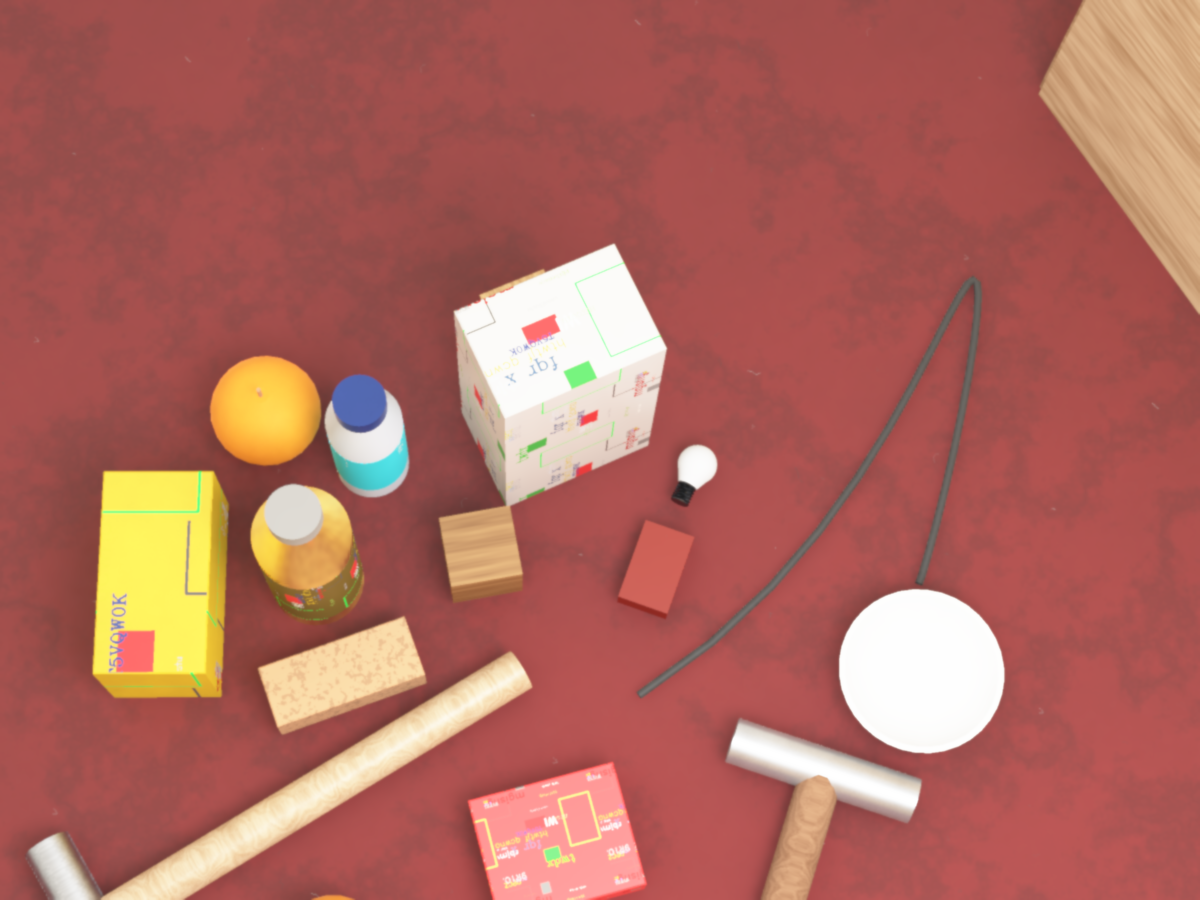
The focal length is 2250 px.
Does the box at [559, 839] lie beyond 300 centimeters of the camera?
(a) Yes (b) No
(b)
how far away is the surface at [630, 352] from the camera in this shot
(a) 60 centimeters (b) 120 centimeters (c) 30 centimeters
(b)
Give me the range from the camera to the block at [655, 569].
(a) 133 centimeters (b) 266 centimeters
(a)
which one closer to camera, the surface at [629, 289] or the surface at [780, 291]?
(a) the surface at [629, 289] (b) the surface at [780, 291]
(a)
